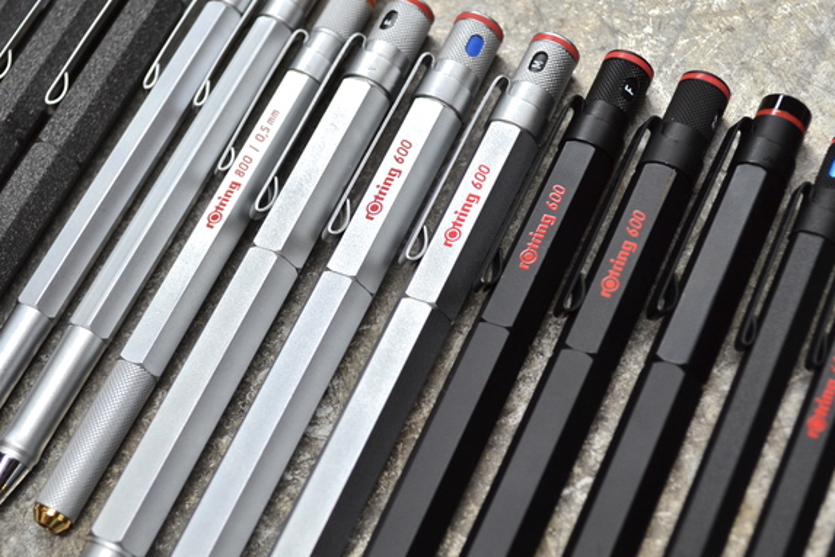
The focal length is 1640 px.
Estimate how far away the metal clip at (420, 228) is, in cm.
31.0
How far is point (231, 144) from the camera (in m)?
0.319
